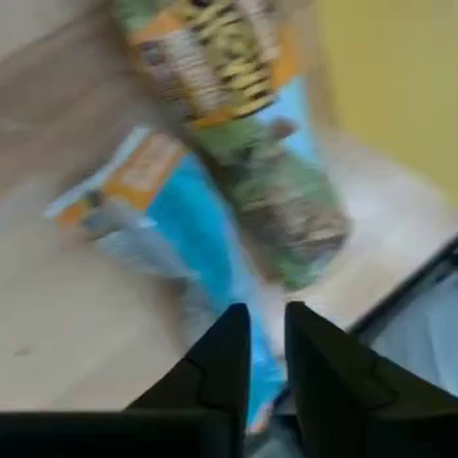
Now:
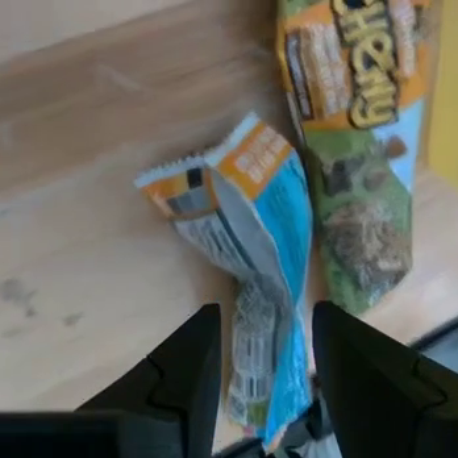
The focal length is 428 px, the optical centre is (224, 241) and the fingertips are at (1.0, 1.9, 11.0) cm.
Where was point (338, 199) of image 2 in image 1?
[245, 186]
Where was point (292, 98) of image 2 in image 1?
[170, 103]
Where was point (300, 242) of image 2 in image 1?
[209, 237]
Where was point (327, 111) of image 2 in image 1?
[203, 108]
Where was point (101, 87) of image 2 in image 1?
out of view
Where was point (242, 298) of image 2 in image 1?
[185, 296]
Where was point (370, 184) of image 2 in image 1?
[269, 167]
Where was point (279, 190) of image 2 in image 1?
[175, 193]
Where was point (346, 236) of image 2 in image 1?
[267, 218]
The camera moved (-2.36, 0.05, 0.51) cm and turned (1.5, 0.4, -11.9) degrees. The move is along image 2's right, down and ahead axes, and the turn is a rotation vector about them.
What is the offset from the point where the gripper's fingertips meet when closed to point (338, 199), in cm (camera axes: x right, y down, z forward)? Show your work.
Same point in image 1: (245, 186)
Lens distortion: small
With the camera's turn undone = (245, 186) rotated by (-1.5, -0.4, 11.9) degrees = (252, 202)
Shift in x = 252 - 338 = -86 px
Pixels from centre = 252 - 224 = 28 px
Depth = (focal length * move right - pixels from centre * move ahead) / shift = (428 * (-2.36) - 28 * 0.51) / (-86) = (-1010.08 - 14.28) / (-86) = -1024.36 / (-86) = 11.9 cm
Right of the camera = (x - centre x) * depth / focal length = (338 - 224) * 11.9 / 428 = 3.2 cm
Down from the camera = (y - centre y) * depth / focal length = (199 - 241) * 11.9 / 428 = -1.2 cm
Offset = (right, down, depth) - fingertips = (3.2, -1.2, 11.9) - (1.0, 1.9, 11.0) = (2.2, -3.1, 0.9) cm
Between the fingers? no
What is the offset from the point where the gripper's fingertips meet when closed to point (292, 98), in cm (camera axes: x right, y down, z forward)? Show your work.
Same point in image 1: (170, 103)
Lens distortion: small
With the camera's turn undone = (170, 103) rotated by (-1.5, -0.4, 11.9) degrees = (196, 107)
Shift in x = 196 - 292 = -96 px
Pixels from centre = 196 - 224 = -28 px
Depth = (focal length * move right - pixels from centre * move ahead) / shift = (428 * (-2.36) - (-28) * 0.51) / (-96) = (-1010.08 - (-14.28)) / (-96) = -995.8 / (-96) = 10.4 cm
Right of the camera = (x - centre x) * depth / focal length = (292 - 224) * 10.4 / 428 = 1.7 cm
Down from the camera = (y - centre y) * depth / focal length = (98 - 241) * 10.4 / 428 = -3.5 cm
Offset = (right, down, depth) - fingertips = (1.7, -3.5, 10.4) - (1.0, 1.9, 11.0) = (0.7, -5.4, -0.6) cm
Between the fingers? no
